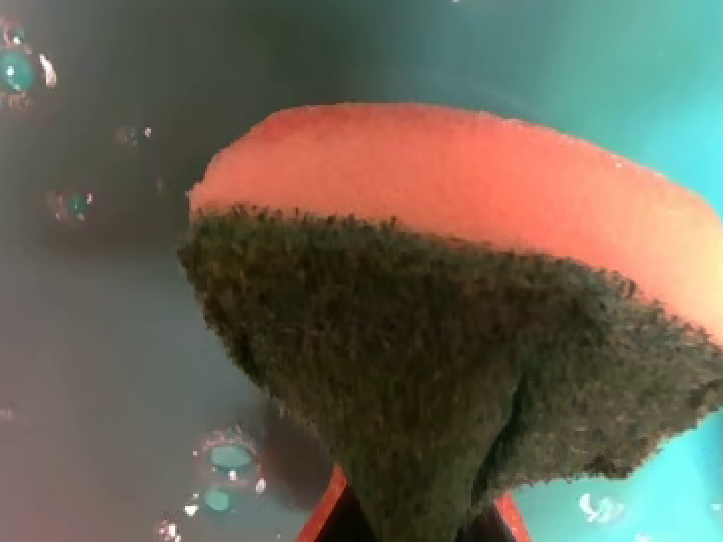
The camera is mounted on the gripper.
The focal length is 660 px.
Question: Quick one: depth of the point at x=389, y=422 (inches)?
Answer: approximately 2.7 in

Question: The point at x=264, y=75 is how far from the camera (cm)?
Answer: approximately 10.2 cm

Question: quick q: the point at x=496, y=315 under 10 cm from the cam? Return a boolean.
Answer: true

